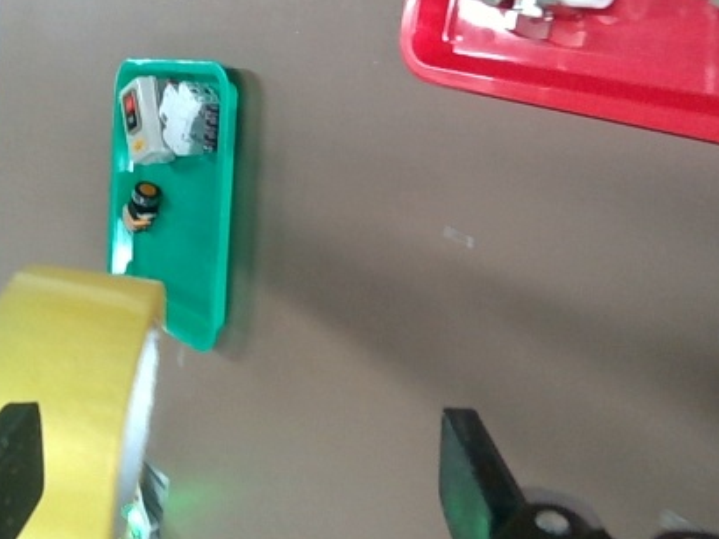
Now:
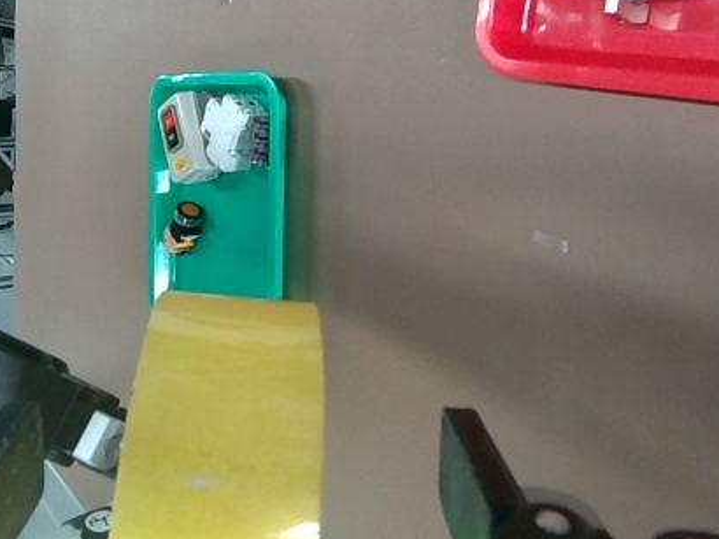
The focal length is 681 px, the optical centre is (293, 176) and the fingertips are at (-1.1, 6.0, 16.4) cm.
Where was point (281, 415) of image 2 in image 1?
[95, 370]
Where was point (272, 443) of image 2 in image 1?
[83, 396]
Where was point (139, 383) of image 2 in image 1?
out of view
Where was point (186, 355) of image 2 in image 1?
[25, 312]
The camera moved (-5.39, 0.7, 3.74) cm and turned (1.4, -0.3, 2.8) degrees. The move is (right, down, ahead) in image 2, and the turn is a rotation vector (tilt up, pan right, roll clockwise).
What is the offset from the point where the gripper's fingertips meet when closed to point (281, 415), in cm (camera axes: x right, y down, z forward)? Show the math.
In image 1: (95, 370)
Lens distortion: small
With the camera's turn undone = (95, 370) rotated by (-1.4, 0.3, -2.8) degrees = (108, 397)
Parallax in x = 108 - 281 = -173 px
Pixels from centre = 108 - 293 = -185 px
Depth = (focal length * move right - pixels from centre * move ahead) / parallax = (681 * (-5.39) - (-185) * 3.74) / (-173) = (-3670.59 - (-691.9)) / (-173) = -2978.69 / (-173) = 17.2 cm
Right of the camera = (x - centre x) * depth / focal length = (281 - 293) * 17.2 / 681 = -0.3 cm
Down from the camera = (y - centre y) * depth / focal length = (415 - 176) * 17.2 / 681 = 6.0 cm
From the fingertips = (right, down, depth) - fingertips = (-0.3, 6.0, 17.2) - (-1.1, 6.0, 16.4) = (0.8, 0.0, 0.8) cm
Between the fingers? maybe
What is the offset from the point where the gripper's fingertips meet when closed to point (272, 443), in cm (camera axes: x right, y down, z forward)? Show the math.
In image 1: (83, 396)
Lens distortion: small
With the camera's turn undone = (83, 396) rotated by (-1.4, 0.3, -2.8) degrees = (97, 424)
Parallax in x = 97 - 272 = -175 px
Pixels from centre = 97 - 293 = -196 px
Depth = (focal length * move right - pixels from centre * move ahead) / parallax = (681 * (-5.39) - (-196) * 3.74) / (-175) = (-3670.59 - (-733.04)) / (-175) = -2937.55 / (-175) = 16.8 cm
Right of the camera = (x - centre x) * depth / focal length = (272 - 293) * 16.8 / 681 = -0.5 cm
Down from the camera = (y - centre y) * depth / focal length = (443 - 176) * 16.8 / 681 = 6.6 cm
From the fingertips = (right, down, depth) - fingertips = (-0.5, 6.6, 16.8) - (-1.1, 6.0, 16.4) = (0.6, 0.6, 0.4) cm
Between the fingers? yes
